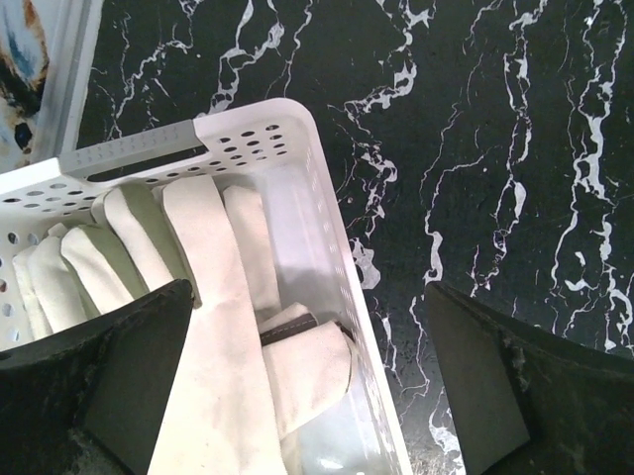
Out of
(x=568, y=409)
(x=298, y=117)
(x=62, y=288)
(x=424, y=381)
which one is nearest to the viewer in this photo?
(x=568, y=409)

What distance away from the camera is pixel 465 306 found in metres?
0.11

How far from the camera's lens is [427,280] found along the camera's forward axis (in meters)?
0.29

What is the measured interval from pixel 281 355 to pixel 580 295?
228 mm

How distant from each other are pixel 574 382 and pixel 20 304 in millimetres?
286

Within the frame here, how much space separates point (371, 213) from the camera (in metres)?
0.29

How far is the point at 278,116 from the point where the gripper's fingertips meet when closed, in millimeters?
111

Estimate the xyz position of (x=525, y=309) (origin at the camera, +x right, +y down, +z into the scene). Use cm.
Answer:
(16.2, 5.1, 29.0)

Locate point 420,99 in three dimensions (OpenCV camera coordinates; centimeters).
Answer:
(8.6, -10.9, 29.8)

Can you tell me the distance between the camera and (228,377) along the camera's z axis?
0.24m

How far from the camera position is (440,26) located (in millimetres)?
300

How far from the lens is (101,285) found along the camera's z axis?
0.797 ft

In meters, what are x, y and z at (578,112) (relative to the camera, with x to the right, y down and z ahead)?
(0.206, -0.099, 0.294)

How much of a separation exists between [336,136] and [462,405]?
227 millimetres

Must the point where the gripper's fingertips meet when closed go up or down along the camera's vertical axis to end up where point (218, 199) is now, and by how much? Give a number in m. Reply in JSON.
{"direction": "up", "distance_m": 0.046}

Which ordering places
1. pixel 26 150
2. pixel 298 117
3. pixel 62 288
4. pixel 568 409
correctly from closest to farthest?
pixel 568 409 → pixel 298 117 → pixel 62 288 → pixel 26 150

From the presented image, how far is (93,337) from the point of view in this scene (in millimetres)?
88

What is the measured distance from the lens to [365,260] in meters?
0.29

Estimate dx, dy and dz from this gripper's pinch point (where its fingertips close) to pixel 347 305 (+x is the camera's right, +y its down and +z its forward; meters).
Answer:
(0.026, 0.024, 0.106)

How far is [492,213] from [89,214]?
0.30 m

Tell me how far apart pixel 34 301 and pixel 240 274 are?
0.13m

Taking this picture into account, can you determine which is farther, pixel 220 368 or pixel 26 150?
pixel 26 150

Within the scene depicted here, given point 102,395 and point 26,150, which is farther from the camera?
point 26,150

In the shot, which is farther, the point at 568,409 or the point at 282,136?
the point at 282,136

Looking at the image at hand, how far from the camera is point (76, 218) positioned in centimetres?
27.7

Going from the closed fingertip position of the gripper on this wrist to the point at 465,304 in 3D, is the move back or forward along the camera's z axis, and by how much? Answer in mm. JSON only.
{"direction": "back", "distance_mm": 35}

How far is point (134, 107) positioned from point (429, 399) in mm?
319
